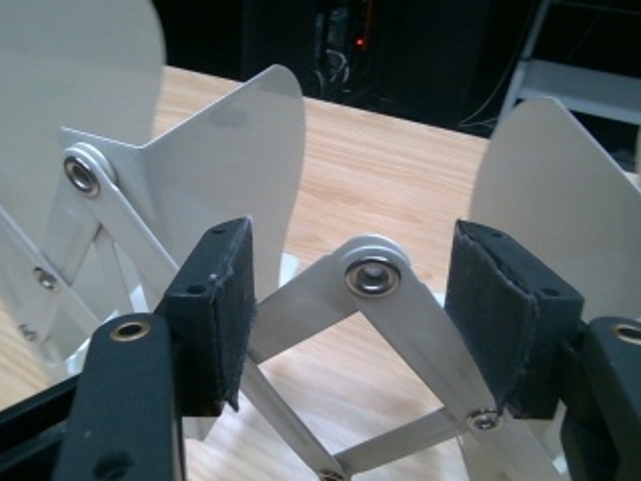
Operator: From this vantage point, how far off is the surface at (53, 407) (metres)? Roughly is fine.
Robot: 0.06
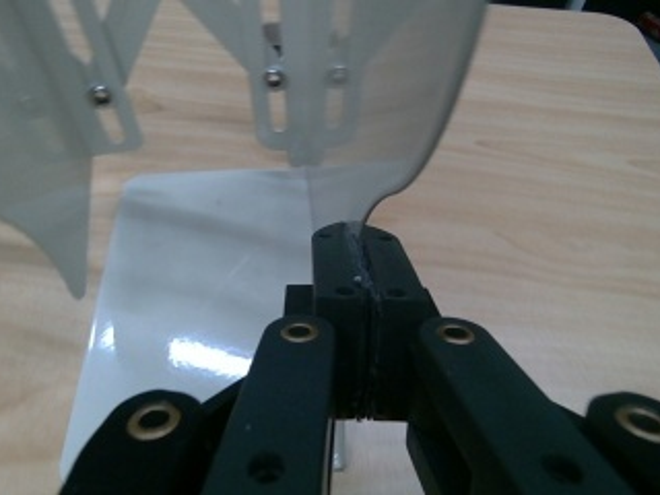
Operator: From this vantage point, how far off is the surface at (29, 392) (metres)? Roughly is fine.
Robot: 0.14
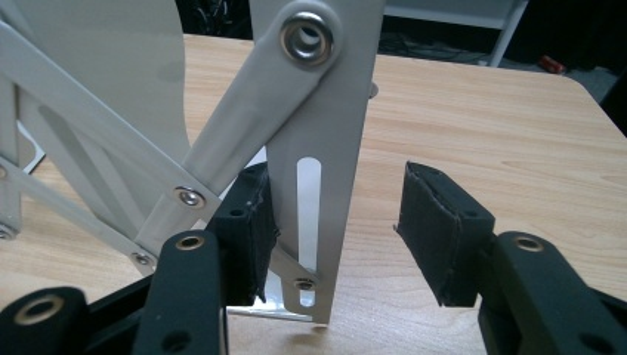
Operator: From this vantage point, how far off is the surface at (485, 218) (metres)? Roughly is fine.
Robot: 0.07
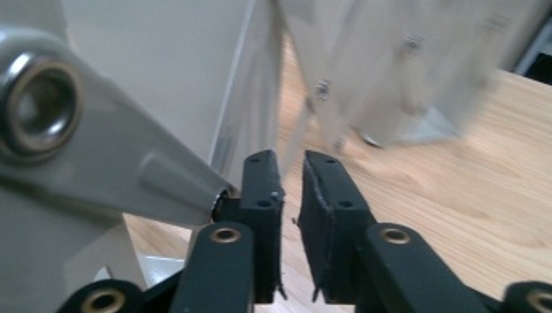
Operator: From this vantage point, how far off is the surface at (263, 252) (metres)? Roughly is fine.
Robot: 0.08
